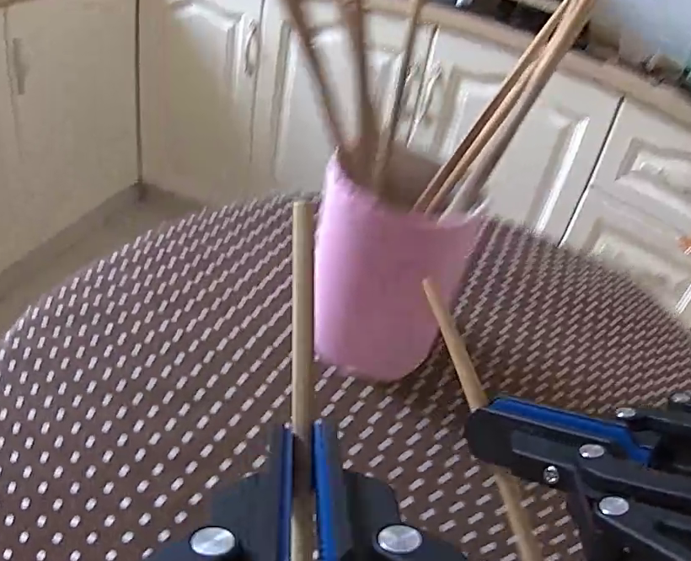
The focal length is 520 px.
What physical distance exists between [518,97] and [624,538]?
219mm

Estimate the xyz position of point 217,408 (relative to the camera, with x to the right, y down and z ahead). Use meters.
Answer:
(-0.066, 0.066, 0.258)

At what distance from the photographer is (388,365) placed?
0.952ft

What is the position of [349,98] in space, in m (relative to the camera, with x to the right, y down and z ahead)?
(0.014, -0.422, 1.160)

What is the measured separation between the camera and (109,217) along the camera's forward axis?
1492mm

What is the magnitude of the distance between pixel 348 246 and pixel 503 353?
145 mm

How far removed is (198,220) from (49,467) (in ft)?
0.72

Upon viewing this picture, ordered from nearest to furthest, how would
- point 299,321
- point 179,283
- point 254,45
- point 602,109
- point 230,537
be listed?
point 230,537
point 299,321
point 179,283
point 602,109
point 254,45

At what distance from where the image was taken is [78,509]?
0.20 m

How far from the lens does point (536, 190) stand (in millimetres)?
1086

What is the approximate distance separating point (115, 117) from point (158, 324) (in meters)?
1.28

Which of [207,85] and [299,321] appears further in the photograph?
[207,85]

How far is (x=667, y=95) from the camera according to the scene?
898 millimetres

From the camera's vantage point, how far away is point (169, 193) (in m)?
1.57

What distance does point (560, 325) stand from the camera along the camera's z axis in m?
0.37

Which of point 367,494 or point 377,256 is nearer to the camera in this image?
point 367,494

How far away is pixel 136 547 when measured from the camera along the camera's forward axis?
191 millimetres

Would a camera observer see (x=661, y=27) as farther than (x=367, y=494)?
Yes

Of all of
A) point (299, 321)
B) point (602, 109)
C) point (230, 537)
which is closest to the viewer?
point (230, 537)

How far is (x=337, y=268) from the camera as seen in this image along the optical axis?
265mm

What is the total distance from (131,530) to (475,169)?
0.790 feet

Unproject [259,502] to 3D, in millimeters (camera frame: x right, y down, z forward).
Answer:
(-15, 41, 90)

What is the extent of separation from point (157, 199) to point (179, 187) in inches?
4.21
